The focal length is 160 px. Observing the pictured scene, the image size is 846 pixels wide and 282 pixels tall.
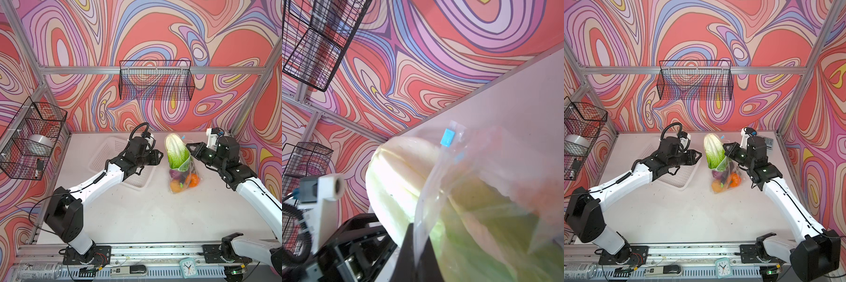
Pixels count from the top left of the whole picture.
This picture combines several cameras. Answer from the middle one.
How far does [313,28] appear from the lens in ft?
1.328

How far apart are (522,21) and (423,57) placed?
0.835 feet

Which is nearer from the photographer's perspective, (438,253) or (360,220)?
(438,253)

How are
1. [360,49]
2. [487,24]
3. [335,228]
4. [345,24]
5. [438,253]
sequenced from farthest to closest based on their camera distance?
[360,49] → [345,24] → [487,24] → [335,228] → [438,253]

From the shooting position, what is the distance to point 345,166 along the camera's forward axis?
787mm

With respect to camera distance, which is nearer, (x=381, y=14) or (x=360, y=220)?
(x=360, y=220)

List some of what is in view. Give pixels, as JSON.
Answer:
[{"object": "light-blue slider", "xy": [447, 137]}]

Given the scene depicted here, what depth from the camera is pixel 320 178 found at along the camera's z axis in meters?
0.195

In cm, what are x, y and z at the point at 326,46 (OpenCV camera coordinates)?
(-28.7, -26.1, 45.7)

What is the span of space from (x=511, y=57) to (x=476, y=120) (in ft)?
0.603

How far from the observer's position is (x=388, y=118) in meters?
0.779

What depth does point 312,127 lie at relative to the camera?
716 millimetres

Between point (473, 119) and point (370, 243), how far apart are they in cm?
40.9

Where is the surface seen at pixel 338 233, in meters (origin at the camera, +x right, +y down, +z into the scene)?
(-0.111, 0.112, 0.202)

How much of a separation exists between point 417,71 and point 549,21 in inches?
13.61

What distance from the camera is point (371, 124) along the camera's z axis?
2.795ft

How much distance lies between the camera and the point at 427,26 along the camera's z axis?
0.411m

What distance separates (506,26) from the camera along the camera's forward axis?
1.270ft
